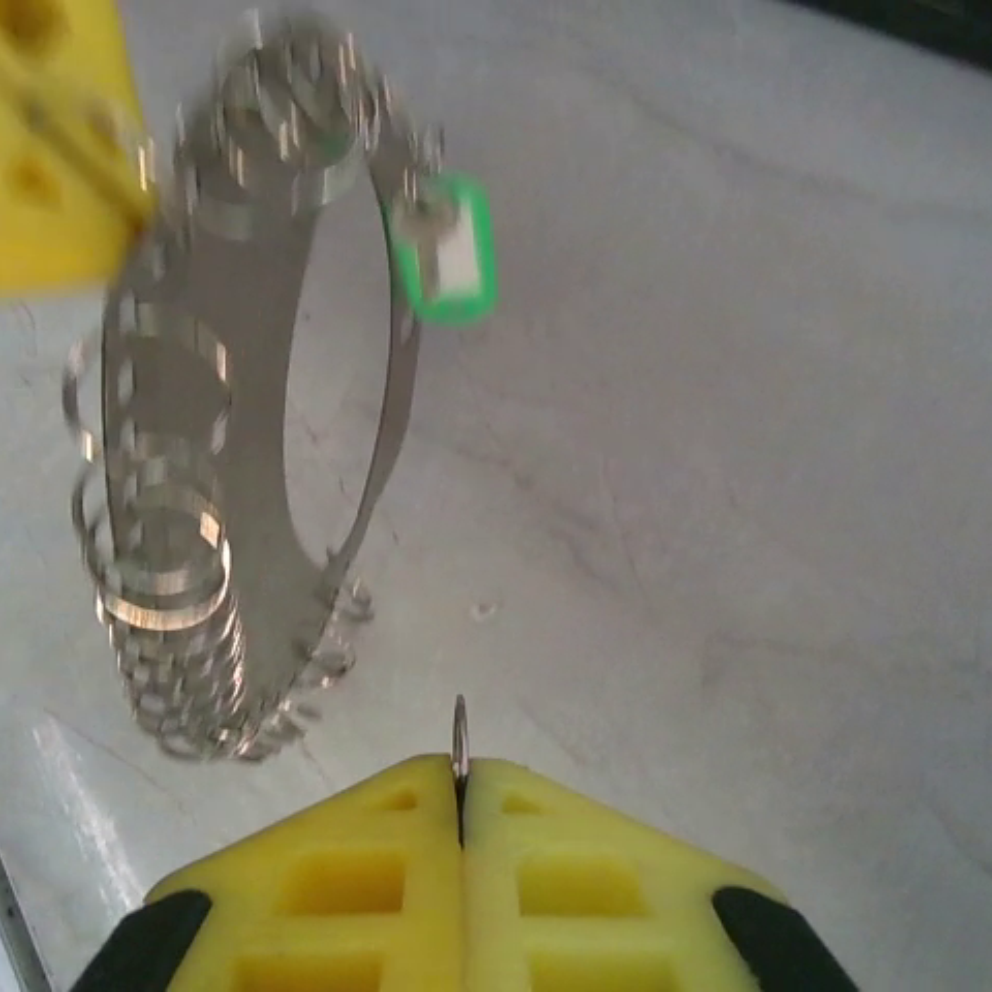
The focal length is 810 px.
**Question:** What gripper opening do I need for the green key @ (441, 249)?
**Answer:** 0.7in

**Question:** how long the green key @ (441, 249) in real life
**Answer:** 1.0in

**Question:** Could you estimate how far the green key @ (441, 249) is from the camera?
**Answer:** 5.5in

